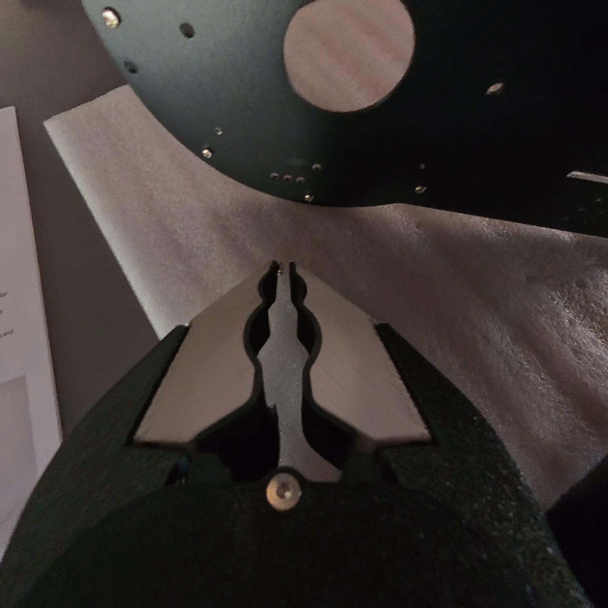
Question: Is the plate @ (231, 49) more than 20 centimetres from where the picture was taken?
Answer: nope

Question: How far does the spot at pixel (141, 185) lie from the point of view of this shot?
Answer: 16.6 centimetres

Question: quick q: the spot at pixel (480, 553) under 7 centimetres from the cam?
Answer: yep

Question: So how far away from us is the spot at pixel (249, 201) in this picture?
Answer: 16.8 centimetres

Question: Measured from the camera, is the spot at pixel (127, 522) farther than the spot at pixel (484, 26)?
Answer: nope

